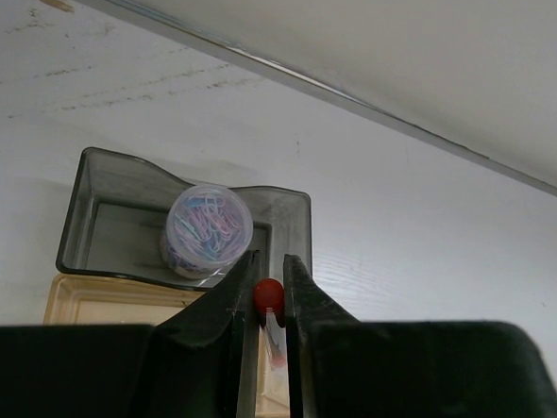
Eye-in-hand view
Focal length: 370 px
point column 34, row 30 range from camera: 0.302 m
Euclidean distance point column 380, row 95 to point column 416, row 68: 0.061 m
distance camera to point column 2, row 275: 0.246 m
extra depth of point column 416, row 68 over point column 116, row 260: 0.108 m
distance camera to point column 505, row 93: 0.399 m
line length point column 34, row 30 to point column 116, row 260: 0.197 m
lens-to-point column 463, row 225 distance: 0.446 m
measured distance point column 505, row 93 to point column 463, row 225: 0.156 m
